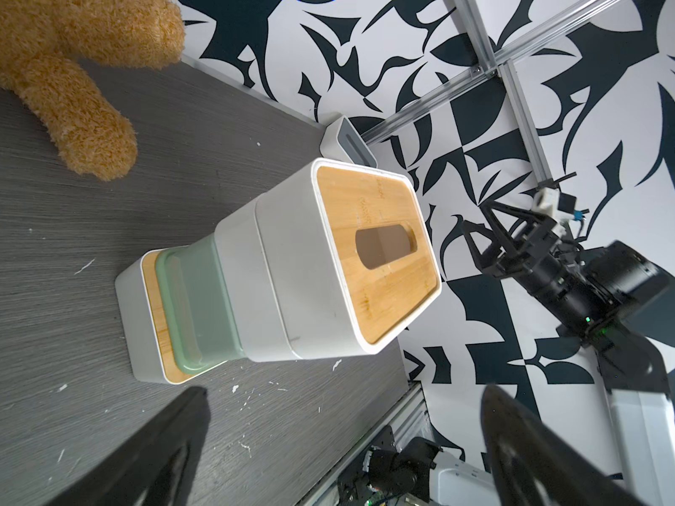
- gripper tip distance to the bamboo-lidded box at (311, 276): 92 mm
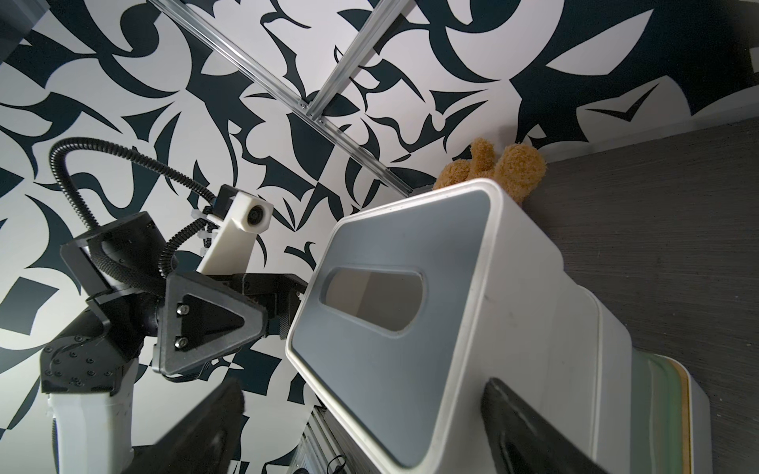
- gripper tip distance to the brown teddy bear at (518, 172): 416 mm
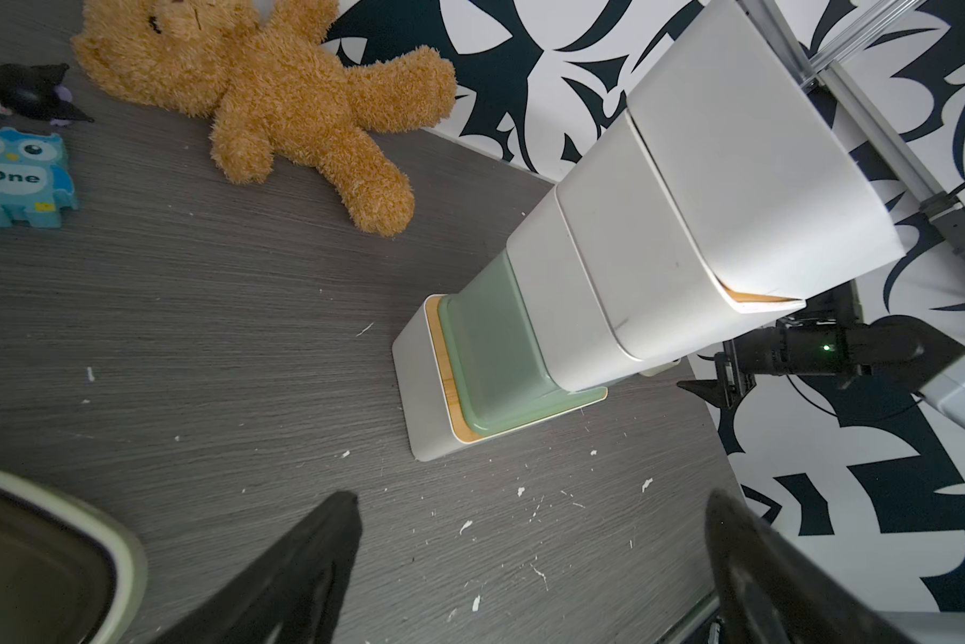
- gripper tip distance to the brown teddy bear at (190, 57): 444 mm
